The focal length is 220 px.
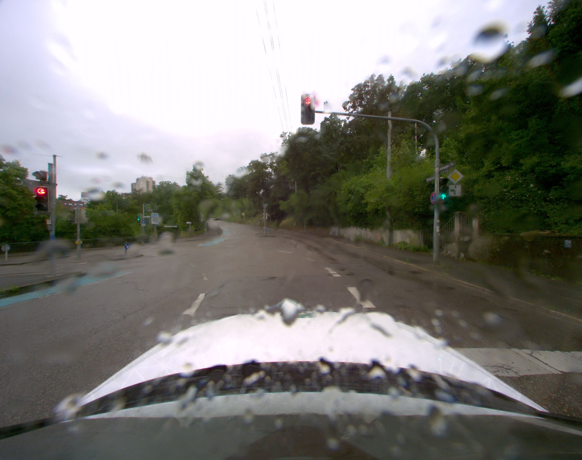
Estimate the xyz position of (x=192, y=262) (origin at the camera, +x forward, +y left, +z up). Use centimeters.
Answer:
(1051, 497, -158)

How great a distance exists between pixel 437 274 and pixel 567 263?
9.50ft

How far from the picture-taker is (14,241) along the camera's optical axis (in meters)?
23.5

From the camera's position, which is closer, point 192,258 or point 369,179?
point 192,258

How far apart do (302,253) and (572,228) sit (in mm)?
9853

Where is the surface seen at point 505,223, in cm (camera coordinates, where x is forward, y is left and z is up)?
(736, -711, 17)

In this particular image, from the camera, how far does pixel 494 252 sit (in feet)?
25.4

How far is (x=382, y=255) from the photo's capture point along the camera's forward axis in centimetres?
1110

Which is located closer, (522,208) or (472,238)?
(522,208)

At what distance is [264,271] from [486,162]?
353 inches

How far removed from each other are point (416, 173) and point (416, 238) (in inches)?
148

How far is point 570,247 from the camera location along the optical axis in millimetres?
5629

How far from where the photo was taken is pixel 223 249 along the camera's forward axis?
50.4 feet

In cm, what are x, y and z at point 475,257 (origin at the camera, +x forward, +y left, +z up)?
(852, -708, -112)

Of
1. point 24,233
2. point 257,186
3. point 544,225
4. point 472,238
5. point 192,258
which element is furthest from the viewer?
point 257,186

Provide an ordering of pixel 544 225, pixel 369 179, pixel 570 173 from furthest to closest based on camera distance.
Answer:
1. pixel 369 179
2. pixel 544 225
3. pixel 570 173

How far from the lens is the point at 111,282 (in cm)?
701

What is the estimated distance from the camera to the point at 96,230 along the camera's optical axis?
23.1 metres

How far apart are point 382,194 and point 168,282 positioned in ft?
45.1

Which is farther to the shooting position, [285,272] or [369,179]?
[369,179]

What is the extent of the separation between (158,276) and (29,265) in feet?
37.5

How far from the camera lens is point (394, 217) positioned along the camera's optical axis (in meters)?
14.6

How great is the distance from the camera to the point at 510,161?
7.43 metres
